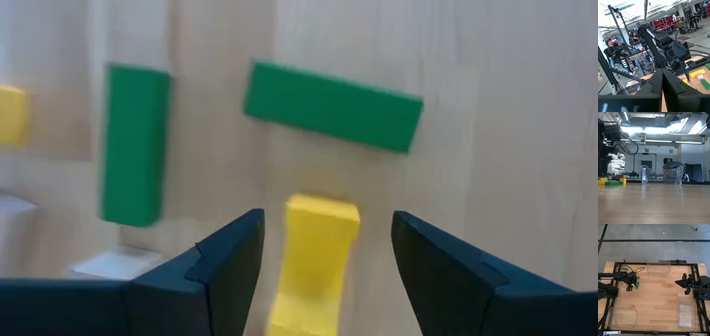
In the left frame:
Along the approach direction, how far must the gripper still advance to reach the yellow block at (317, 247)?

17 millimeters forward.

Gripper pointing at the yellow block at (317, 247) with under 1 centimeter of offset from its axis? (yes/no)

no

